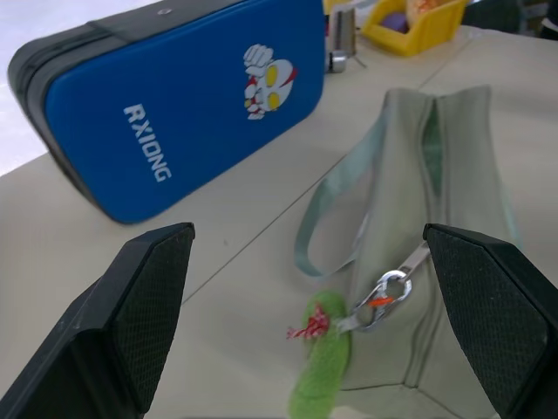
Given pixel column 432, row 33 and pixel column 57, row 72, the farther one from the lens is pixel column 432, row 33.
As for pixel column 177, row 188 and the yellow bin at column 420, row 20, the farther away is the yellow bin at column 420, row 20.
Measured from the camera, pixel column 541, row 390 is 6 cm away.
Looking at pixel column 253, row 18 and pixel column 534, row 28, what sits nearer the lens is pixel column 253, row 18.
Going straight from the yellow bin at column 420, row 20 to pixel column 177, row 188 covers 52 cm.
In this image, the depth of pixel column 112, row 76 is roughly 30 cm.
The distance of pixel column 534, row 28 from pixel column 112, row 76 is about 89 cm.
